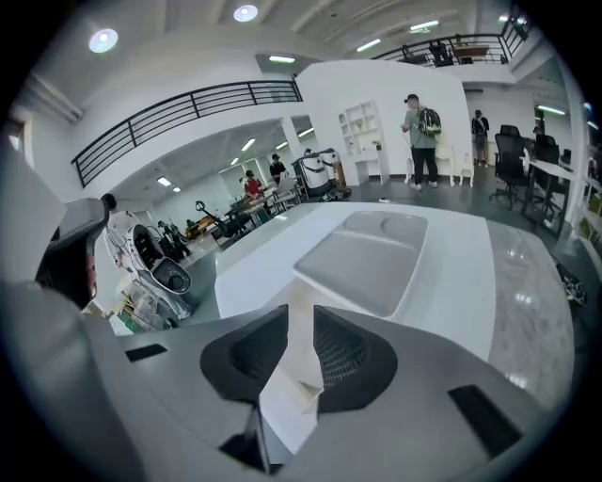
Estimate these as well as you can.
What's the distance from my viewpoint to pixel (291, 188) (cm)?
It's 276.3 cm away.
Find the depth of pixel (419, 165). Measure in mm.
1847 mm from the camera.
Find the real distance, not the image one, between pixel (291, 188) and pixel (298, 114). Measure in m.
Around 2.522 m.
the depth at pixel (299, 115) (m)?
3.269 m from the camera.
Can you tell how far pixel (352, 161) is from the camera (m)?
2.984 m, roughly.
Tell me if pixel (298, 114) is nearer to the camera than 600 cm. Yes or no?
yes
